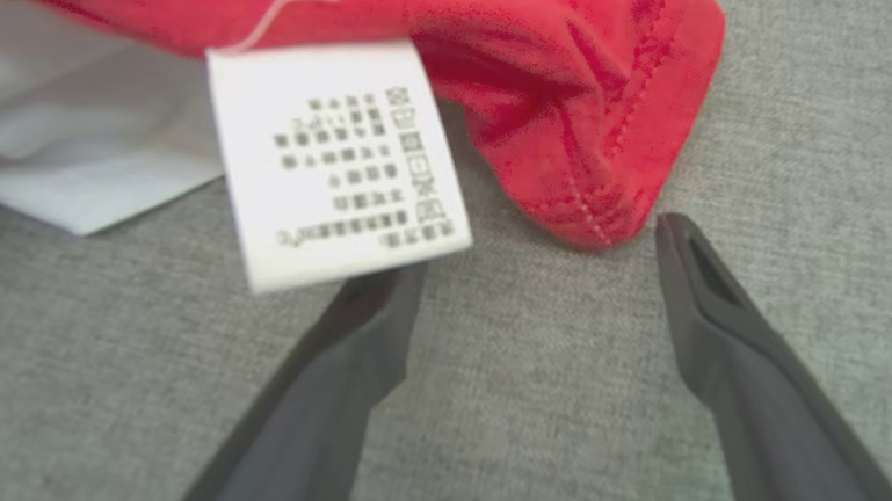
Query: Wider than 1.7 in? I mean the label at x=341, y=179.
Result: No
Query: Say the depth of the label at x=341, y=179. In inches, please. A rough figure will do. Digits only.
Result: 3
